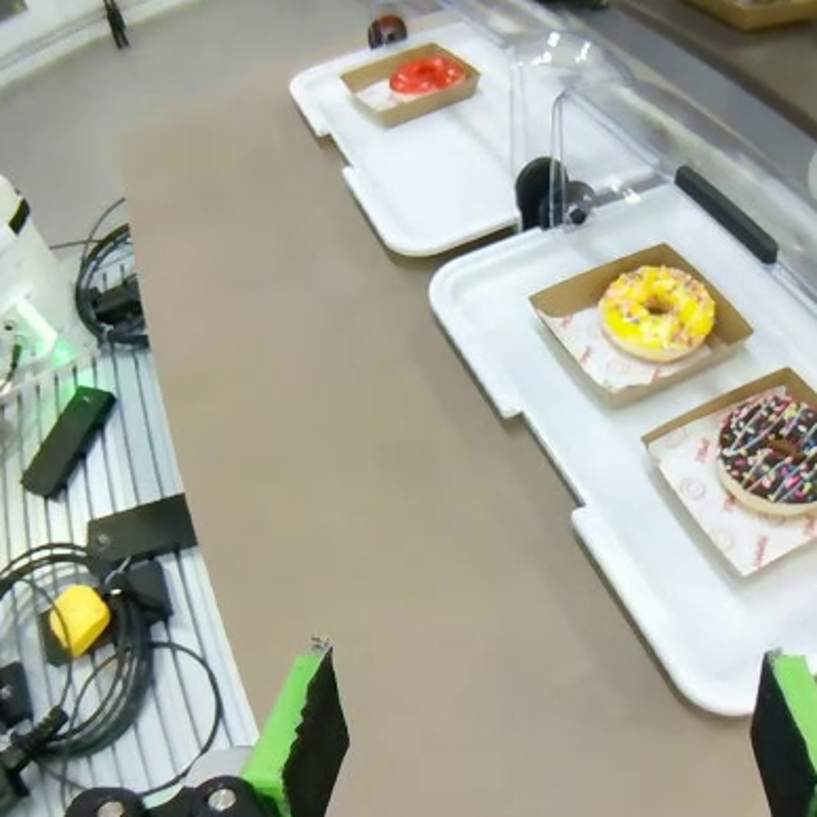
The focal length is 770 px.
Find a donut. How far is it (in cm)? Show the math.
Position in the image: (658, 310)
Opposite edges: (609, 288), (707, 337)
Apparent size = sqrt((707 - 609)^2 + (337 - 288)^2) = 110 px
True size ≈ 9.2 cm
Depth = focal length * true size / apparent size = 770 * 9.2 / 110 = 64.4 cm
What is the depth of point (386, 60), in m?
0.90
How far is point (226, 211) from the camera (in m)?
0.80
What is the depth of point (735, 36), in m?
0.64
